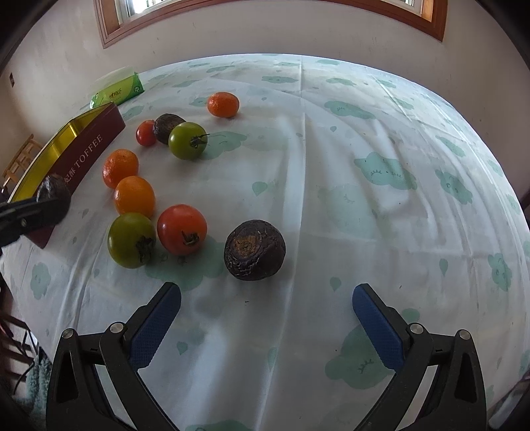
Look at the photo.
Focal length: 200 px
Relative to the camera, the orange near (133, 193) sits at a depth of 13 cm.
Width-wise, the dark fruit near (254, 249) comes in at 3 cm.
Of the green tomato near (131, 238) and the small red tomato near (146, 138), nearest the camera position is the green tomato.
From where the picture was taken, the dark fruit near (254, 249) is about 11 cm away.
